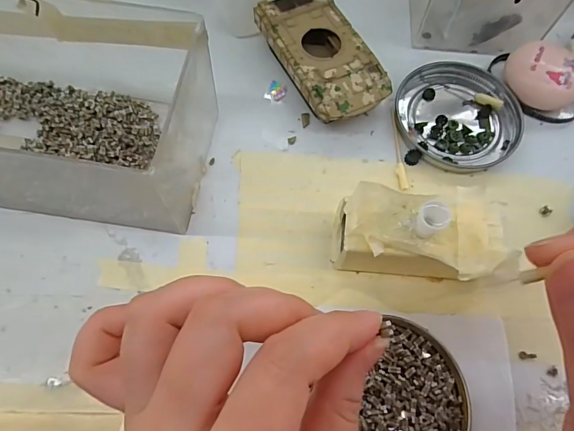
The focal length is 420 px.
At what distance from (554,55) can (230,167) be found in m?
0.22

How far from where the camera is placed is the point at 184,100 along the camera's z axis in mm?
248

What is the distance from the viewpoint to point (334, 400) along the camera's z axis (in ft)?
0.45

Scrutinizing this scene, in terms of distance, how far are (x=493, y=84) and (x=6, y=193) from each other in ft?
1.00

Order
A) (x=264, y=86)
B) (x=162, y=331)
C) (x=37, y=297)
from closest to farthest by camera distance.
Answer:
1. (x=162, y=331)
2. (x=37, y=297)
3. (x=264, y=86)

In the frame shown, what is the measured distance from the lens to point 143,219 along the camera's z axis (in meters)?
0.23

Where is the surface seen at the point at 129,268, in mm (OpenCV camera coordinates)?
(-84, 29, 227)

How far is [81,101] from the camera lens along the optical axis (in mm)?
260

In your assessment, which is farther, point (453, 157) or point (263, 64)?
point (263, 64)

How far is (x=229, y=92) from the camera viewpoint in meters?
0.28

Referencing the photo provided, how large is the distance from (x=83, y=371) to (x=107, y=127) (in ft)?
0.49

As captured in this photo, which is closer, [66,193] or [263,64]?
[66,193]

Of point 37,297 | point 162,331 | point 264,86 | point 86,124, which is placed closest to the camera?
point 162,331

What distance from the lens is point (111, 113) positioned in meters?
0.26

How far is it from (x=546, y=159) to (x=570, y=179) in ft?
0.06

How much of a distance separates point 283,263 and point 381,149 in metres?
0.10

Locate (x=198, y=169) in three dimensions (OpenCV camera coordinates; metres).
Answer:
(-0.051, -0.027, 0.248)

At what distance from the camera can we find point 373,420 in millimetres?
190

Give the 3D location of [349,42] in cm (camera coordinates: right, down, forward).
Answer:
(3.9, -10.8, 26.3)

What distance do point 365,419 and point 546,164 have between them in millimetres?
192

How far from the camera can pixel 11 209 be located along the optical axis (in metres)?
0.24

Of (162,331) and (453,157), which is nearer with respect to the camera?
(162,331)

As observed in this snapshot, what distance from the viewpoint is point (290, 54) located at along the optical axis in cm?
25.7
